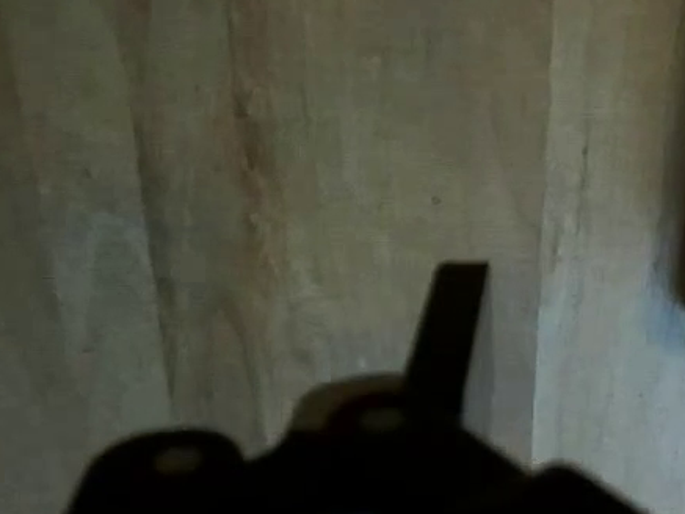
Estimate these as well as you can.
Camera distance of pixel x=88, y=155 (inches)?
13.6 in
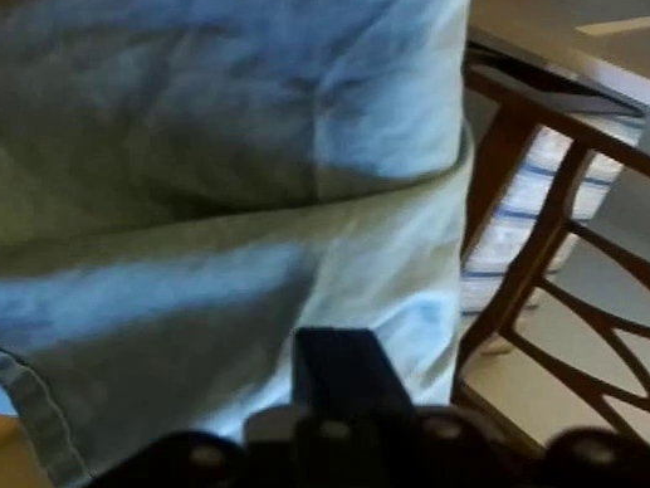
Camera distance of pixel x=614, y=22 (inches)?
76.3 in
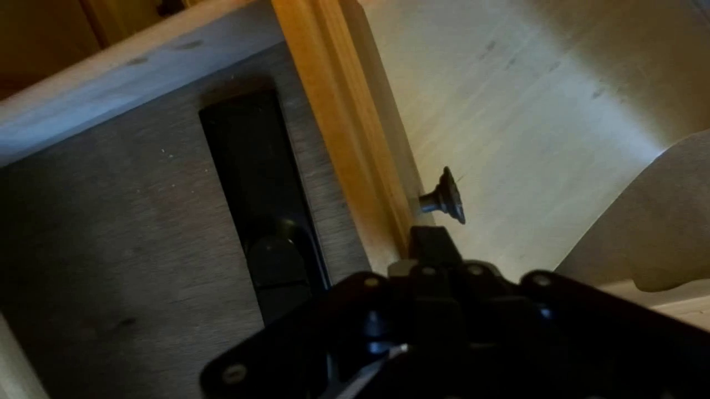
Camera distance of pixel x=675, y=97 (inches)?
14.6 in
